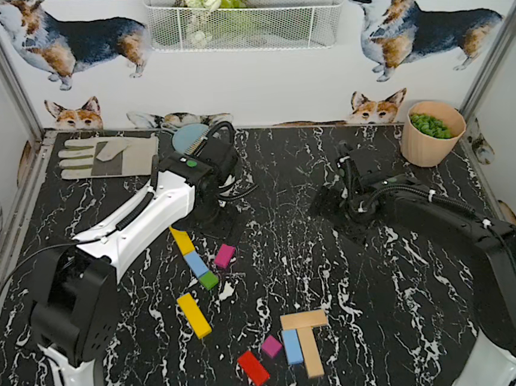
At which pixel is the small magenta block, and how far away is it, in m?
(272, 346), 0.861 m
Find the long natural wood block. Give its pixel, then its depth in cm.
(300, 320), 90.7 cm
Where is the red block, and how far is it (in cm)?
(255, 370), 83.4 cm
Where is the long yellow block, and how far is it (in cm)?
(197, 321), 89.2 cm
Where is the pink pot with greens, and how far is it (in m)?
(431, 130), 1.074 m
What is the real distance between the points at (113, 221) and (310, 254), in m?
0.566
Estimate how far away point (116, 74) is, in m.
1.134
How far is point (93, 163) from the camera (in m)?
1.157
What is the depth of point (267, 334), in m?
0.877
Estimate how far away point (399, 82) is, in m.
1.179
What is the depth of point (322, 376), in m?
0.831
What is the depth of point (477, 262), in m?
0.511
